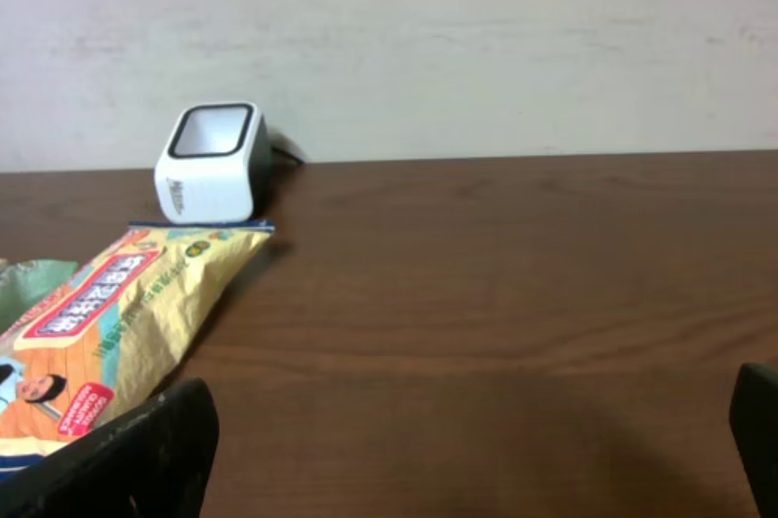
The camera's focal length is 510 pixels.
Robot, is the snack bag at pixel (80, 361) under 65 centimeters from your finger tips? yep
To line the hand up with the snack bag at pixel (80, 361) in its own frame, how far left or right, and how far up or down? 21.5 centimeters left, 10.9 centimeters down
